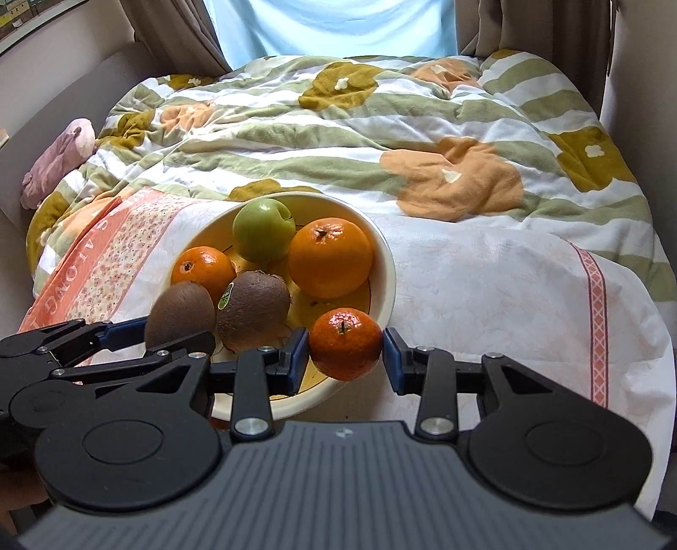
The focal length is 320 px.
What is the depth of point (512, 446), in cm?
4.6
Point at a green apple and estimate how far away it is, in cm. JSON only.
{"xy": [264, 228], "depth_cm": 24.4}
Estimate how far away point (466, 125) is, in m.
0.634
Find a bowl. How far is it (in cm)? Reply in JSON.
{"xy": [306, 207], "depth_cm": 28.1}
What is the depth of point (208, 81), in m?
1.292
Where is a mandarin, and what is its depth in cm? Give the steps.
Pixel: (330, 257)
Edges: (290, 248), (370, 268)
Size in pixels = sqrt((370 - 290)^2 + (268 - 248)^2) = 82 px
Real size: about 6.0 cm
Depth = focal length * real size / size in pixels = 320 * 6.0 / 82 = 23.4 cm
